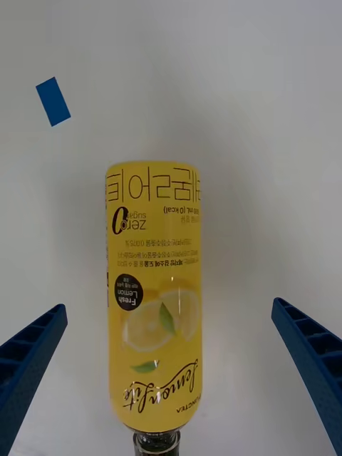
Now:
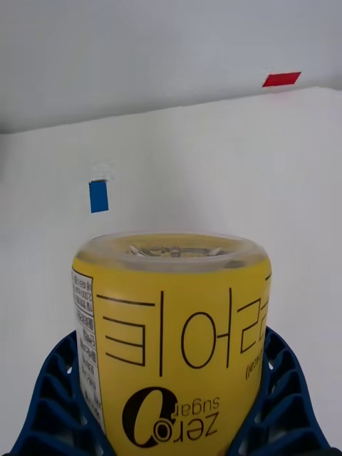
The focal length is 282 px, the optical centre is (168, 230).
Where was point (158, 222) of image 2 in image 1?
[135, 115]
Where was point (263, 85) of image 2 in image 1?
out of view
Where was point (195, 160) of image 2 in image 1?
[162, 12]
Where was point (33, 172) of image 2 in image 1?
out of view
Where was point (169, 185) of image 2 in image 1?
[137, 60]
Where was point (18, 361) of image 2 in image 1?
[32, 308]
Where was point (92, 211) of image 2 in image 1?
[53, 122]
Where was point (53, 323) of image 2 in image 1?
[53, 263]
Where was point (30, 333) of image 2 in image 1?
[34, 278]
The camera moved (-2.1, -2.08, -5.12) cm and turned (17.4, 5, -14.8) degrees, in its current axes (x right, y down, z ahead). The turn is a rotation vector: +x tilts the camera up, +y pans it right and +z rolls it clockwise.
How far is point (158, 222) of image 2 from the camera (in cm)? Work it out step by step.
Same point in image 1: (135, 115)
Lens distortion: small
Without the rotation = (135, 115) rotated by (-17.4, -5, 14.8) degrees = (131, 198)
Parallax in x = 131 - 158 = -27 px
Pixels from centre = 131 - 168 = -37 px
Depth = (focal length · move right - pixels from centre · move ahead) / parallax = (282 · (-2.1) - (-37) · (-5.12)) / (-27) = (-592.2 - 189.44) / (-27) = -781.64 / (-27) = 28.9 cm
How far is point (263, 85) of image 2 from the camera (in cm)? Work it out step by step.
Same point in image 1: out of view, so can't triangulate
Depth by eye ≈ 33.9 cm
